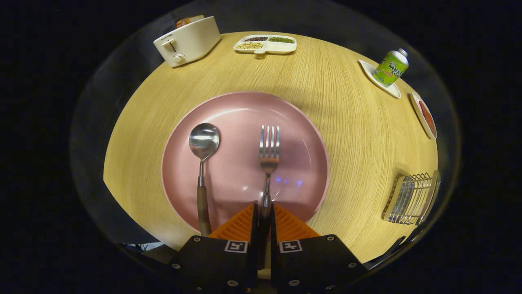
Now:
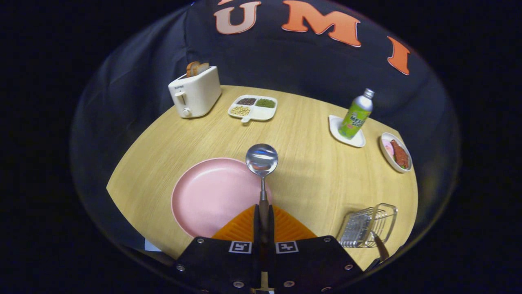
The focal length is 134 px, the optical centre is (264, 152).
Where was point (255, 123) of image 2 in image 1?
[274, 56]
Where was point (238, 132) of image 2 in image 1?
[252, 66]
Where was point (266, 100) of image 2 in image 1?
[281, 38]
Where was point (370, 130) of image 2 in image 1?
[399, 85]
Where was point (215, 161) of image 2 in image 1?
[224, 98]
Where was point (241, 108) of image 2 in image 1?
[250, 44]
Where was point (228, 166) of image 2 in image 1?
[244, 106]
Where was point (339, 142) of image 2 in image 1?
[378, 87]
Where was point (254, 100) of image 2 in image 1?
[266, 38]
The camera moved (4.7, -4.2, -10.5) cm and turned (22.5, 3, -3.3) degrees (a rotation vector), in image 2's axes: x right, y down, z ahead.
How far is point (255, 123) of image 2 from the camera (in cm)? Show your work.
In image 1: (274, 56)
Lens distortion: too large to triangulate
Estimated depth ≈ 42.7 cm
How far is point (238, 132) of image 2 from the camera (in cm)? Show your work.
In image 1: (252, 66)
Lens distortion: too large to triangulate
Estimated depth ≈ 39.9 cm
